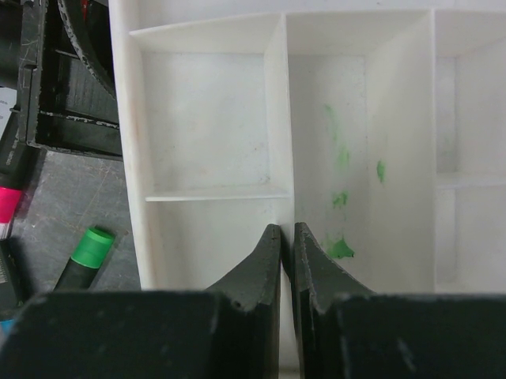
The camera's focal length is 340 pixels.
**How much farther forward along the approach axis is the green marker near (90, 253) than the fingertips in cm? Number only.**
7.6

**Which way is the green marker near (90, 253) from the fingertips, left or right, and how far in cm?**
19.0 left

